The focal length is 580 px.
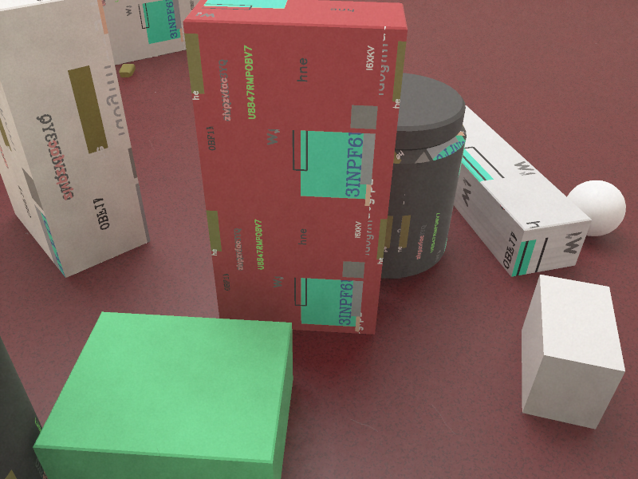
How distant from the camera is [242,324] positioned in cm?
28.3

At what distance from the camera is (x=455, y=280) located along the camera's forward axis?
0.380m

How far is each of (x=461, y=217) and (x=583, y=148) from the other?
0.173 metres

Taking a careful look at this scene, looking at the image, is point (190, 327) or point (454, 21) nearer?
point (190, 327)

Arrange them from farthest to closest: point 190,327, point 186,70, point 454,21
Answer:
point 454,21
point 186,70
point 190,327

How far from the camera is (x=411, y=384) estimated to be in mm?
312

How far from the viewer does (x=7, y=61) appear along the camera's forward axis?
29.2 cm

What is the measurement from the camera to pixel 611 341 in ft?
0.916

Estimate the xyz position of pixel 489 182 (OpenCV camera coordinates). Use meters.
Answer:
(0.118, -0.040, 0.403)

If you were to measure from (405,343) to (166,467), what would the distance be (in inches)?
6.10

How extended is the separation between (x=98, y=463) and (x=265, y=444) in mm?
68

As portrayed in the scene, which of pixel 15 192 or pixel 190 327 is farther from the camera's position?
pixel 15 192

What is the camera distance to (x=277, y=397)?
0.249 metres

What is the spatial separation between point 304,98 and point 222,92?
0.036 meters

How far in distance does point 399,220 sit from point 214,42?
0.155m

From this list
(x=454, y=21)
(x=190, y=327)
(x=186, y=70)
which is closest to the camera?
(x=190, y=327)

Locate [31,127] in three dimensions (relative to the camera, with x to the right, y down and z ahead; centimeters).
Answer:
(-15.6, -6.1, 31.5)

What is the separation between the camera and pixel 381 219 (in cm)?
29.0

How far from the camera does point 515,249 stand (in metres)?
0.372

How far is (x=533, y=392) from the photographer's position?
0.288 meters

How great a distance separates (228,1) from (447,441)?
23.1 centimetres

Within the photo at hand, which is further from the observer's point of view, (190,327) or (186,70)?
(186,70)

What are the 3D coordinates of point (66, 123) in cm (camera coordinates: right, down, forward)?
(-14.2, -6.5, 32.7)
